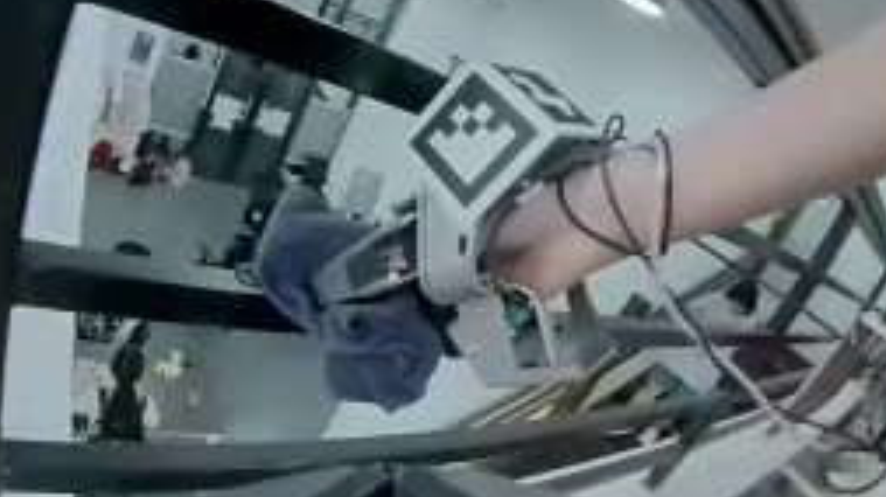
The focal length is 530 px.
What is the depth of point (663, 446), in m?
1.270
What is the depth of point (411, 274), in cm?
30.3
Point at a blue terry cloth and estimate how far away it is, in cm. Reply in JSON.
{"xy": [379, 344], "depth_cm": 32.5}
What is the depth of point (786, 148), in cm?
22.5
